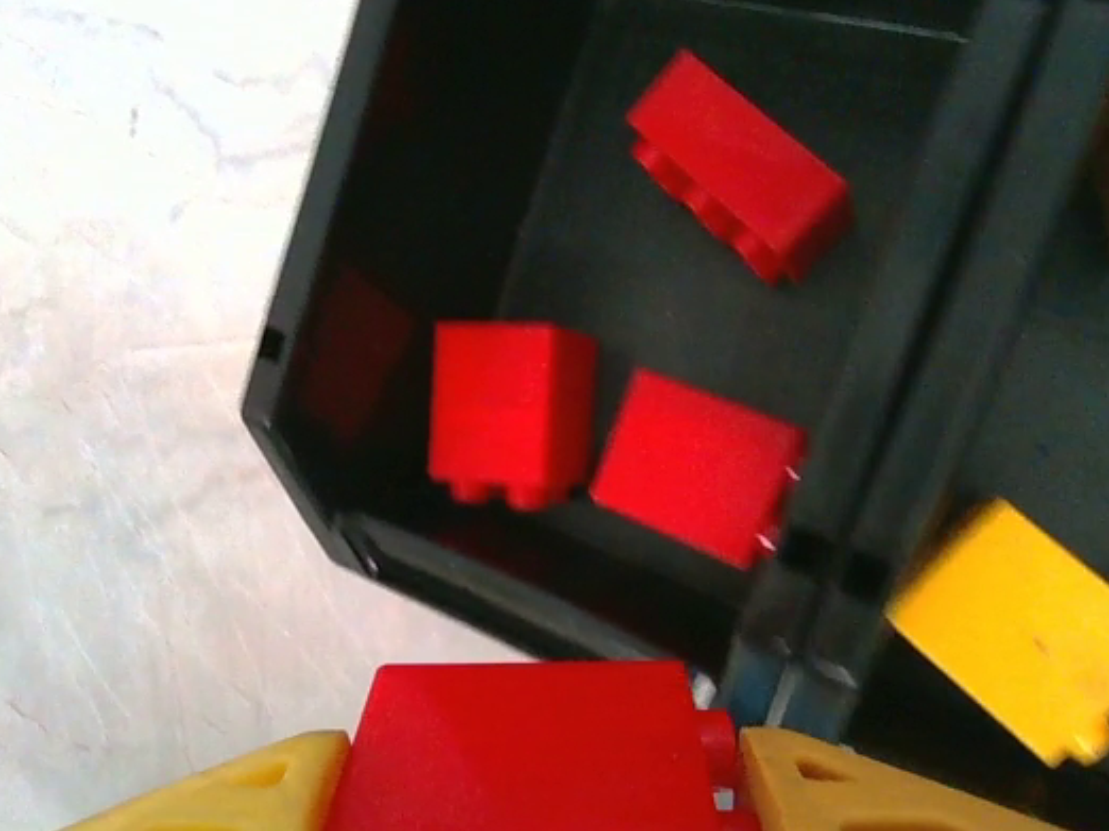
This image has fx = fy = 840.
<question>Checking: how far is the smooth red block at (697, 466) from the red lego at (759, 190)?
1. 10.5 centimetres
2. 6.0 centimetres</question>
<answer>2.</answer>
